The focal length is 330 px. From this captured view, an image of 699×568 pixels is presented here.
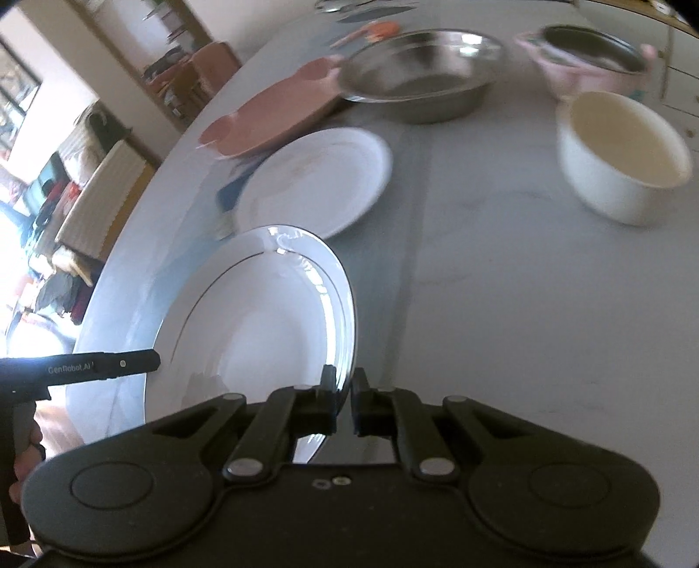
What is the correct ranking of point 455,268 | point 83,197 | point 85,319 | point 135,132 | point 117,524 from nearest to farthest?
point 117,524 < point 455,268 < point 85,319 < point 83,197 < point 135,132

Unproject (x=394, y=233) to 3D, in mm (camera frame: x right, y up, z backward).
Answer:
(43, 55, -269)

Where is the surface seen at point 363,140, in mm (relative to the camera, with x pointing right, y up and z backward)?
(21, 165, -313)

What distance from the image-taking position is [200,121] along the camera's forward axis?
567 millimetres

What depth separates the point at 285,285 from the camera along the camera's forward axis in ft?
0.618

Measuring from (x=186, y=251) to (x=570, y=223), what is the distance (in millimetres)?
411

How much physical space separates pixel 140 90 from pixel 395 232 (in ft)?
7.899

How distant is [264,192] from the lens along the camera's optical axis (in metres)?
0.340

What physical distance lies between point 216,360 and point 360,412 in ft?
0.459

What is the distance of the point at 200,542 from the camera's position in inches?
1.39

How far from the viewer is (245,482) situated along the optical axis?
51mm

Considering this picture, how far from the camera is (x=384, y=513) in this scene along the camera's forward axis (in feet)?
0.147

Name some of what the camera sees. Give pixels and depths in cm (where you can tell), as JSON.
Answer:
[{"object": "cream bowl", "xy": [620, 153]}, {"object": "pink animal-shaped plate", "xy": [275, 117], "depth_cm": 41.7}, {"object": "smaller white plate", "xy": [315, 179], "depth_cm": 32.9}, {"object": "pink pot", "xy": [589, 60]}, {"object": "steel bowl", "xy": [423, 74], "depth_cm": 33.7}]

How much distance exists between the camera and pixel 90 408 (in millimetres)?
335

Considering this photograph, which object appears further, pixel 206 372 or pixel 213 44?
pixel 213 44

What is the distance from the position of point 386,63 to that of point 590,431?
0.436m

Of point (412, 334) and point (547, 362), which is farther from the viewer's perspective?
point (412, 334)

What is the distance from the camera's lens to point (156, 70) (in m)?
2.766
